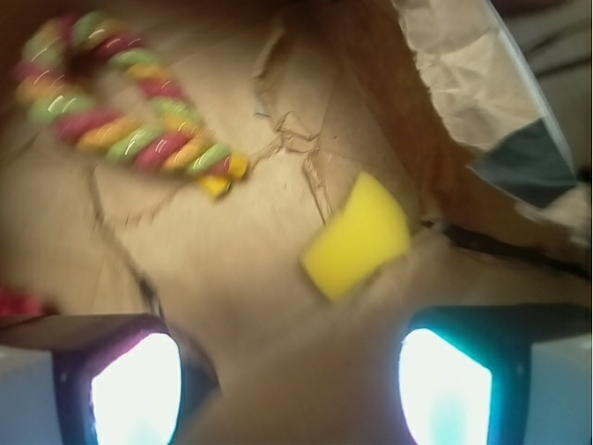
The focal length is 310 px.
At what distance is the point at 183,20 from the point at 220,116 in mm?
61

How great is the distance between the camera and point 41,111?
0.417ft

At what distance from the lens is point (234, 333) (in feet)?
0.578

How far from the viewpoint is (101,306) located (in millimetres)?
167

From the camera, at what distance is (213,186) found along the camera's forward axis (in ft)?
0.544

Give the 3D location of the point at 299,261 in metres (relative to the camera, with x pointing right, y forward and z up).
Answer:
(0.011, 0.181, -0.021)

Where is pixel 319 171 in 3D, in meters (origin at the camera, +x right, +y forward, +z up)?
(0.022, 0.182, 0.033)

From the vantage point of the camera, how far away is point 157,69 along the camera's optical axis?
0.162 m

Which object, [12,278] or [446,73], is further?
[12,278]

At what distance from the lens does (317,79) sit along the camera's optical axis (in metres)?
0.182

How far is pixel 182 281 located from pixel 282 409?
93 mm

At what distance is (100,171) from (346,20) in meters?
0.168

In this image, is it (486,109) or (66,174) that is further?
(66,174)

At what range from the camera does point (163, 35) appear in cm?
17.2

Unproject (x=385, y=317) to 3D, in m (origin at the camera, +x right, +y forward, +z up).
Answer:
(0.062, 0.178, -0.053)

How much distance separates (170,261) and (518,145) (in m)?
0.163

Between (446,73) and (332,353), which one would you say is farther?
(332,353)

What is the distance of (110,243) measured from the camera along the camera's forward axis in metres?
0.168

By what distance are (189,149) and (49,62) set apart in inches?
3.01

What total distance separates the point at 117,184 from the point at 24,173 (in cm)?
5.4

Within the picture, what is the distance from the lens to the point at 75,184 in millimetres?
166
